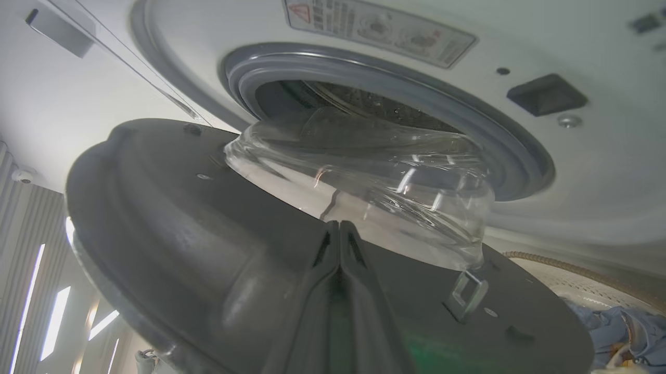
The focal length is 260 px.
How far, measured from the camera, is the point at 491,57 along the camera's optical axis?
10.4 cm

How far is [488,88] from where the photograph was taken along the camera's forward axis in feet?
0.390

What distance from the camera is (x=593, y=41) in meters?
0.083

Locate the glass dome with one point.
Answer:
[364, 181]

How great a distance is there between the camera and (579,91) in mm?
105

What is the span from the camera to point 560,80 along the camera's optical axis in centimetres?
10.4

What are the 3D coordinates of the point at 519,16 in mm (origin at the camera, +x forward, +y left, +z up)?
(87, -67, 68)

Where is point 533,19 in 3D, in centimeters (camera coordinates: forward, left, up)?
(8.6, -7.1, 6.6)

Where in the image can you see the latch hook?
[464, 293]

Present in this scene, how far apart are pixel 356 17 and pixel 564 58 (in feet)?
0.289

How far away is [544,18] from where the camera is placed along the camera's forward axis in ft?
0.274

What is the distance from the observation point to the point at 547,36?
0.089m

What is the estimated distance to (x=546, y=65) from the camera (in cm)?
10.0

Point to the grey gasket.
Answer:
[510, 151]
